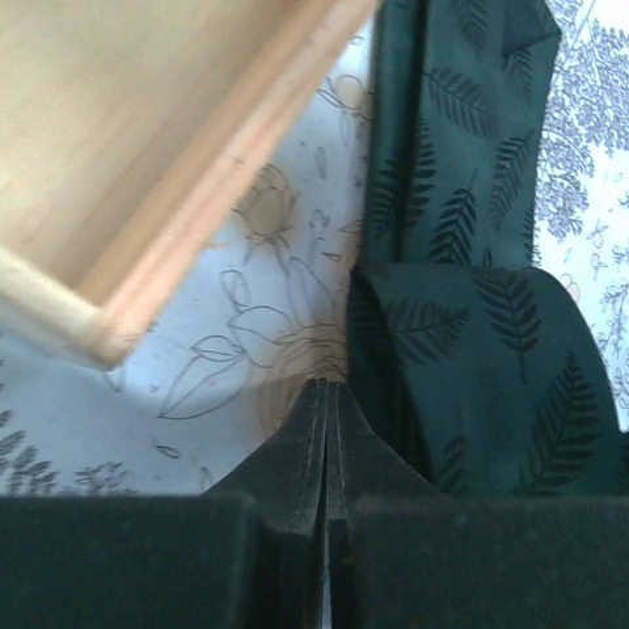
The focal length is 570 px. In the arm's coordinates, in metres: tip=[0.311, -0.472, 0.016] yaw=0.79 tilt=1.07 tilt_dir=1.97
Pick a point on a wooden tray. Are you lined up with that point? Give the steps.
Wooden tray: pixel (32, 138)
Going straight down, the gripper lands at: (330, 391)
Offset right in the picture ≈ -0.072 m
Offset up in the picture ≈ 0.053 m
Picture right, in the arm's axes = (cos(yaw), sin(yaw)) = (cos(0.79), sin(0.79)) = (0.704, 0.710)
Picture up, in the arm's axes = (-sin(yaw), cos(yaw)) = (-0.710, 0.704)
Move = offset right * picture right + offset up * picture up = -0.072 * (0.704, 0.710) + 0.053 * (-0.710, 0.704) = (-0.088, -0.014) m
Goal = tip + move = (0.311, -0.472) + (-0.088, -0.014) = (0.223, -0.486) m
Length of the move = sqrt((-0.088)^2 + (-0.014)^2) = 0.089 m
Lined up (within 0.02 m)? 0.089 >= 0.02, so no
